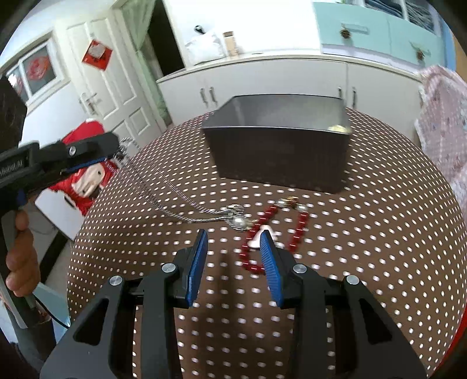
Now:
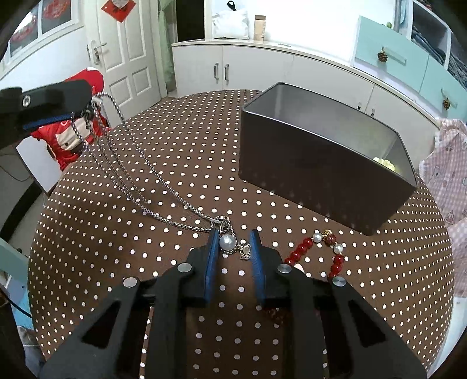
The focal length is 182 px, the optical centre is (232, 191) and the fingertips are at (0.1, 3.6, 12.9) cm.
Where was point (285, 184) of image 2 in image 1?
[254, 171]
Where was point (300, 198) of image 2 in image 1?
[267, 179]
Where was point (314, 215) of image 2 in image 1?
[280, 188]
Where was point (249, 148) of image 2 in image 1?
[219, 154]
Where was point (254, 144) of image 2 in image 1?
[222, 150]
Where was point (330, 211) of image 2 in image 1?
[295, 182]
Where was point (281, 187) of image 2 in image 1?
[251, 174]
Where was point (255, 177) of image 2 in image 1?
[230, 173]
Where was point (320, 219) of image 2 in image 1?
[285, 190]
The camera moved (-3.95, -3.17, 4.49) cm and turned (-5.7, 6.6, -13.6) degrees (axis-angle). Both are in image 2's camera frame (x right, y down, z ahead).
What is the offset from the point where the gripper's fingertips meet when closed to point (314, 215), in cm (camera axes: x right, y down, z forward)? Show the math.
In image 1: (280, 188)
Lens distortion: too large to triangulate
Estimated depth ≈ 14.0 cm
Right of the camera ≈ 6.9 cm
Down from the camera ≈ 2.0 cm
Offset = (right, down, depth) − fingertips = (6.9, 2.0, 14.0) − (0.1, 3.6, 12.9) = (6.8, -1.6, 1.1) cm
Is that point where the fingertips would close? no
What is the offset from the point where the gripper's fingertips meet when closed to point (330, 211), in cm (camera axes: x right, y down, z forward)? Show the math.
In image 1: (295, 182)
Lens distortion: too large to triangulate
Estimated depth ≈ 13.3 cm
Right of the camera ≈ 8.1 cm
Down from the camera ≈ 1.7 cm
Offset = (right, down, depth) − fingertips = (8.1, 1.7, 13.3) − (0.1, 3.6, 12.9) = (8.0, -1.9, 0.4) cm
Is that point where the fingertips would close? no
